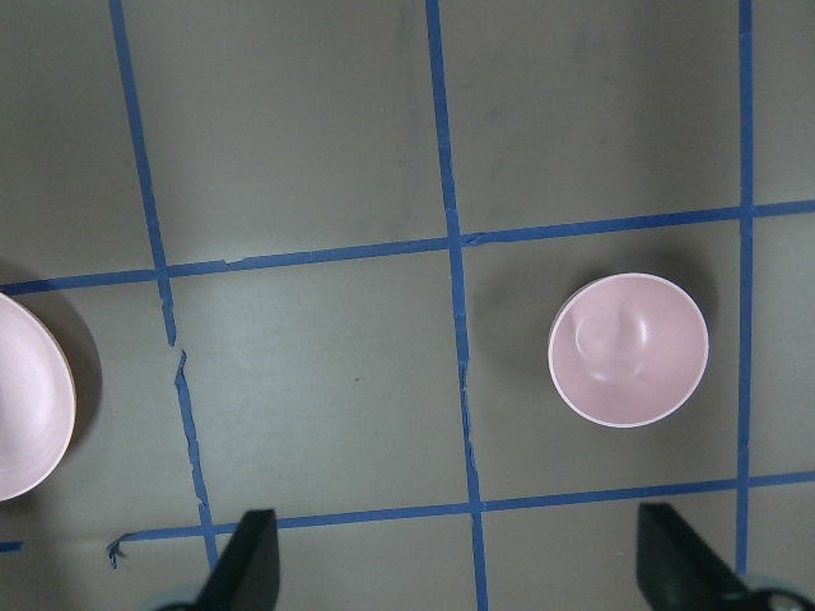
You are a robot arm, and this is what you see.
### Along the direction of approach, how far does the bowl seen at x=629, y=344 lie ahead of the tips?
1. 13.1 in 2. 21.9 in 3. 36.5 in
1

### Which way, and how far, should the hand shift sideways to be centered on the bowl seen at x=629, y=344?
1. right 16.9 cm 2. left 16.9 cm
1

